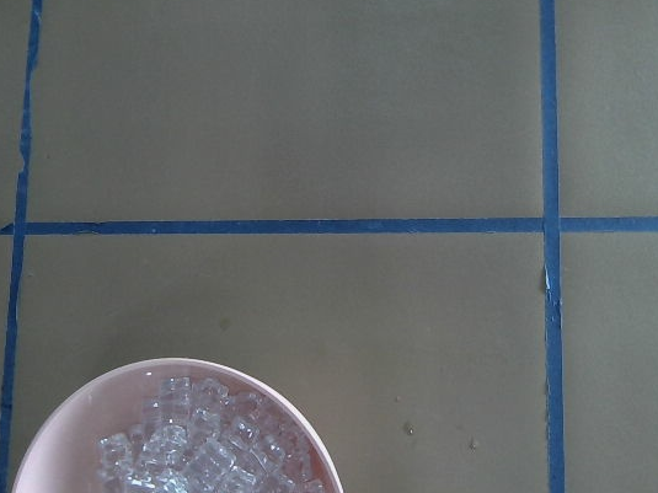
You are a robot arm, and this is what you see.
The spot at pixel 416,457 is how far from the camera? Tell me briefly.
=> Seen from the camera, the spot at pixel 416,457 lies at a depth of 39.2 centimetres.
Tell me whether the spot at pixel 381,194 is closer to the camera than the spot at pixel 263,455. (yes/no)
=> No.
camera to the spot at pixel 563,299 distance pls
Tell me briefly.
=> Seen from the camera, the spot at pixel 563,299 lies at a depth of 39.2 centimetres.
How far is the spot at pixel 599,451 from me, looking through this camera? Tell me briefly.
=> Seen from the camera, the spot at pixel 599,451 lies at a depth of 37.8 centimetres.
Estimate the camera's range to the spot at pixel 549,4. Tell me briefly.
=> The camera is separated from the spot at pixel 549,4 by 41.6 centimetres.
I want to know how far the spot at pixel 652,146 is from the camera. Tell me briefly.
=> The distance between the lens and the spot at pixel 652,146 is 39.6 centimetres.
